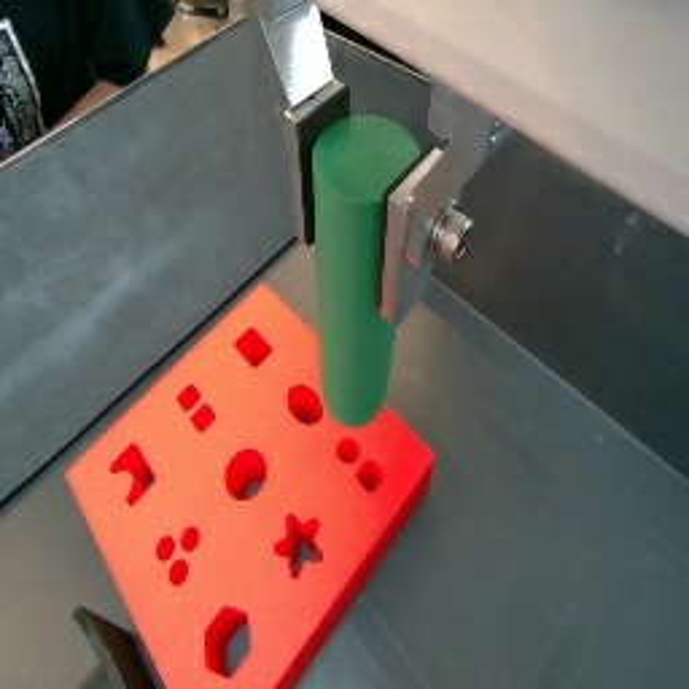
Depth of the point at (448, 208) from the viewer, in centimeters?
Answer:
10.9 cm.
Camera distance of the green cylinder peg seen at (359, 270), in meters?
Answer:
Maybe 0.129 m.
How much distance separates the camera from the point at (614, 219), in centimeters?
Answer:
Roughly 32.3 cm from the viewpoint.
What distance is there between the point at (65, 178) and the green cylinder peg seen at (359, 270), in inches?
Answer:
It's about 17.4 in.
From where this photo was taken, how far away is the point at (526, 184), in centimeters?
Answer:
The camera is 36.5 cm from the point at (526, 184).
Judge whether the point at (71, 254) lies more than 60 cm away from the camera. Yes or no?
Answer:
no
